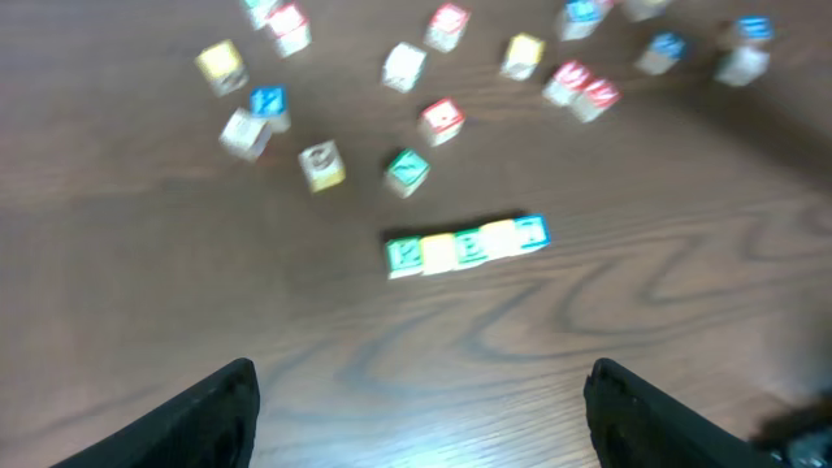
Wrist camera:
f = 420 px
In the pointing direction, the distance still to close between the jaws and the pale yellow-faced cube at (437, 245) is 0.274 metres.
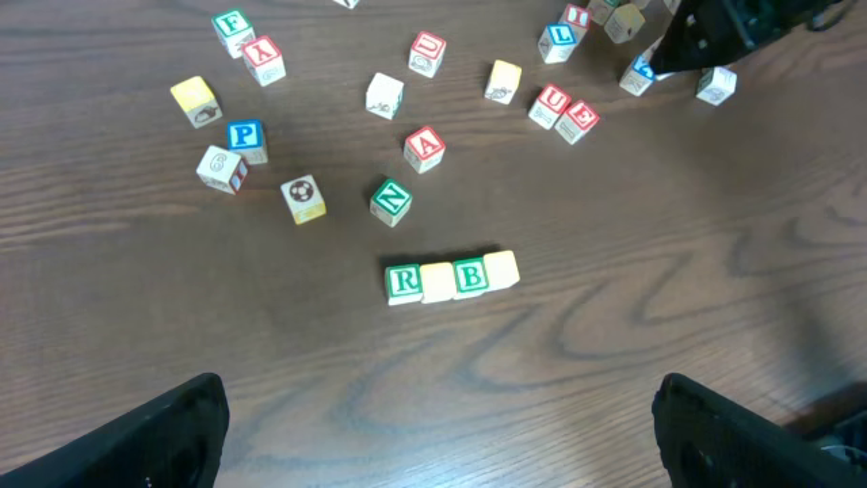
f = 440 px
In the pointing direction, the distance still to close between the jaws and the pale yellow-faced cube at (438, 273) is 0.275 metres.
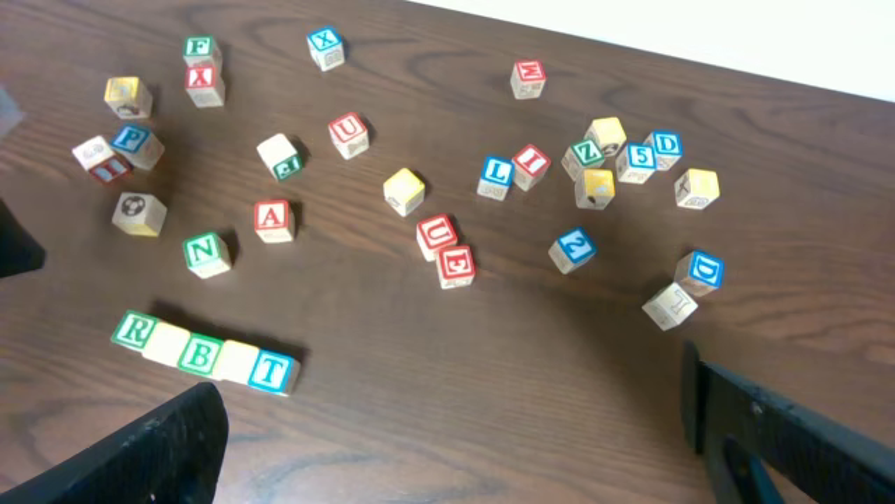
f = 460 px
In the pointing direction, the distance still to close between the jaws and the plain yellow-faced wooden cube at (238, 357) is 0.231 metres.
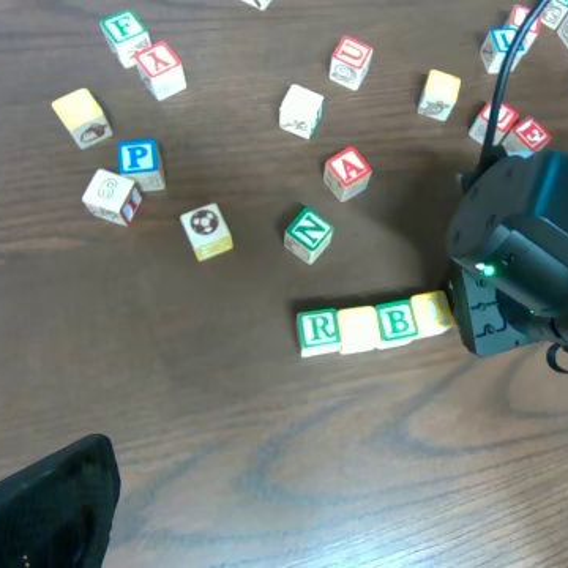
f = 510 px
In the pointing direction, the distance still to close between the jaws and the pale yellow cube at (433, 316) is 0.285 metres.
